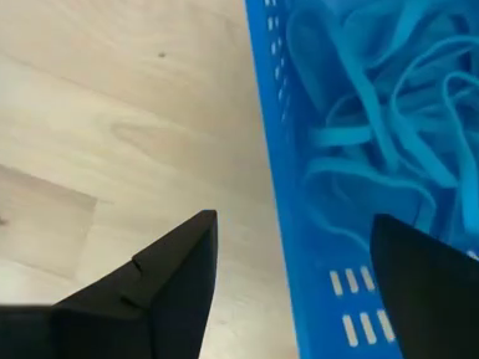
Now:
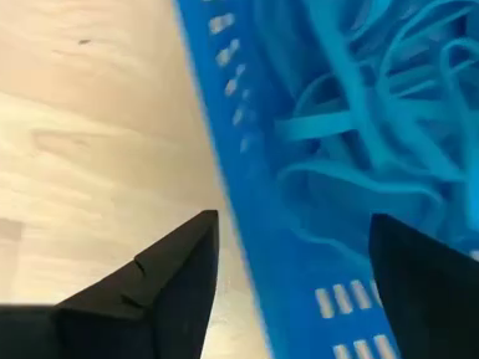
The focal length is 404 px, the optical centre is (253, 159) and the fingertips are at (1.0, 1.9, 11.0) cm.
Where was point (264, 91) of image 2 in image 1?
[298, 101]
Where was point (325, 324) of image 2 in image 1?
[336, 299]
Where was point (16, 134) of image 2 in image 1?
[99, 125]
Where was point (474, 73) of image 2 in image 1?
[475, 100]
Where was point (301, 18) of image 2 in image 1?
[329, 47]
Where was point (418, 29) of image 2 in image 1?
[428, 61]
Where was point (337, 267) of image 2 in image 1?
[350, 253]
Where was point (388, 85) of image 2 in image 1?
[398, 105]
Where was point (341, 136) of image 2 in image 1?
[361, 144]
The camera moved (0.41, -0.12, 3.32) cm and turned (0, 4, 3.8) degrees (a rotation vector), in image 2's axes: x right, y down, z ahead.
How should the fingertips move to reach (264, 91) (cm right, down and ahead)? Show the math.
In image 1: (298, 101)
Lens distortion: small
Without the rotation = (298, 101) rotated by (0, -4, -3.8) degrees = (266, 99)
Parallax in y = 99 - 91 = 8 px, too small to triangulate
Depth by eye ≈ 13.0 cm
Right of the camera = (x - centre x) × depth / focal length = (264 - 253) × 13.0 / 404 = 0.4 cm
Down from the camera = (y - centre y) × depth / focal length = (91 - 159) × 13.0 / 404 = -2.2 cm
Offset = (right, down, depth) - fingertips = (0.4, -2.2, 13.0) - (1.0, 1.9, 11.0) = (-0.6, -4.1, 2.0) cm
Between the fingers? no
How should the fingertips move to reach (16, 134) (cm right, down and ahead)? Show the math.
In image 1: (99, 125)
Lens distortion: small
Without the rotation = (99, 125) rotated by (0, -4, -3.8) degrees = (64, 136)
Parallax in x = 64 - 16 = 48 px
Pixels from centre = 64 - 253 = -189 px
Depth = (focal length × move right - pixels from centre × move ahead) / parallax = (404 × 0.41 - (-189) × 3.32) / 48 = (165.64 - (-627.48)) / 48 = 793.12 / 48 = 16.5 cm
Right of the camera = (x - centre x) × depth / focal length = (16 - 253) × 16.5 / 404 = -9.7 cm
Down from the camera = (y - centre y) × depth / focal length = (134 - 159) × 16.5 / 404 = -1.0 cm
Offset = (right, down, depth) - fingertips = (-9.7, -1.0, 16.5) - (1.0, 1.9, 11.0) = (-10.7, -2.9, 5.5) cm
Between the fingers? no
